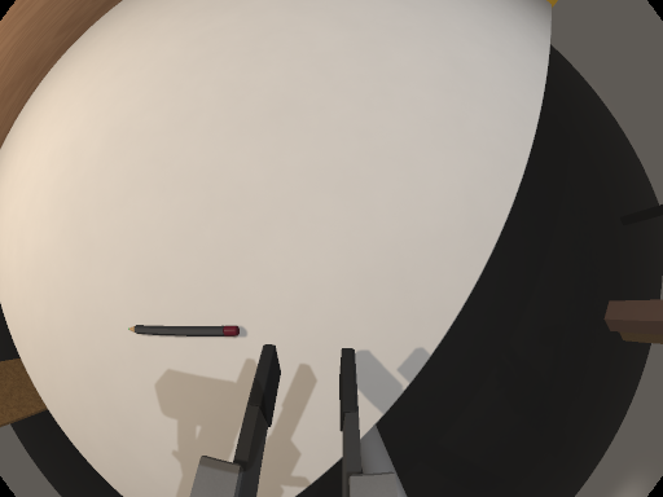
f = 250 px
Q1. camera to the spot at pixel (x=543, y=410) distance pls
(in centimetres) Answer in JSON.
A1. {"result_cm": 103.1}

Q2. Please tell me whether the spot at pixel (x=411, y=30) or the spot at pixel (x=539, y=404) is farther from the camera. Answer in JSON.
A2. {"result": "spot at pixel (x=539, y=404)"}

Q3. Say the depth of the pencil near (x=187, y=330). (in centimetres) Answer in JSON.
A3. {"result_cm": 16.7}

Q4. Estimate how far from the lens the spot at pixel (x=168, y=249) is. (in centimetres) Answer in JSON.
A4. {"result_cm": 18.3}

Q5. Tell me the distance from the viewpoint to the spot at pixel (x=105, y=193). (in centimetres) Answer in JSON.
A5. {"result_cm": 18.6}

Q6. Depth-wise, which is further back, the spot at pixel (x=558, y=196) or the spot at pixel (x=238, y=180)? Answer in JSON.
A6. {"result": "spot at pixel (x=558, y=196)"}

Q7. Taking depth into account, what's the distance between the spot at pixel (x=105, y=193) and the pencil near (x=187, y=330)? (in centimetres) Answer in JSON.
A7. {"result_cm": 17.9}

